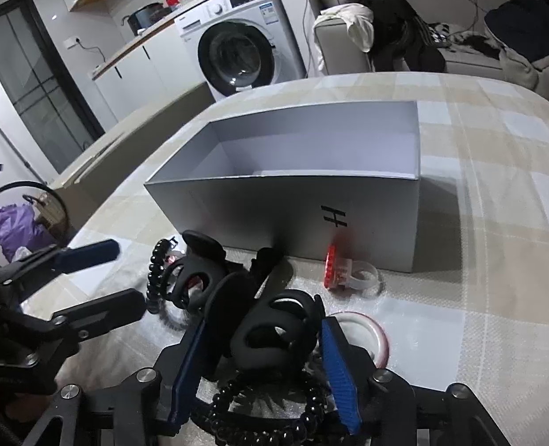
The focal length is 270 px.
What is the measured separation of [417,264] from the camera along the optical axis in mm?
143

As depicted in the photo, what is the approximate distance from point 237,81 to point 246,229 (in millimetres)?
1430

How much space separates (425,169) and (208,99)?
606 mm

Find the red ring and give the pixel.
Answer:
(339,271)

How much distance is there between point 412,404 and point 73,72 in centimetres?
269.2

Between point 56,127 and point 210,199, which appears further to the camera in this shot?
point 56,127

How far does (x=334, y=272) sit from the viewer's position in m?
0.141

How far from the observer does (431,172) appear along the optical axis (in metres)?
0.195

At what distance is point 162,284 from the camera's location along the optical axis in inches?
6.25

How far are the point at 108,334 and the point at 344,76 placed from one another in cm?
53.4

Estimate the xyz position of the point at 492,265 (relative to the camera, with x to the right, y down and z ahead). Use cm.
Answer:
(13.0, 2.1, 12.3)

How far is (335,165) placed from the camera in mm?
226

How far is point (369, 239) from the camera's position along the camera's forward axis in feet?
0.448

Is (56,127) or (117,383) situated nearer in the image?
(117,383)

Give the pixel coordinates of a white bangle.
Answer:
(364, 334)

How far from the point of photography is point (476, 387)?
0.083m

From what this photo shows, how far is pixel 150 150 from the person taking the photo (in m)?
0.516

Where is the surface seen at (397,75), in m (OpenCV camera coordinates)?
(0.216, -0.265, 0.396)

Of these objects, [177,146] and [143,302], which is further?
[177,146]
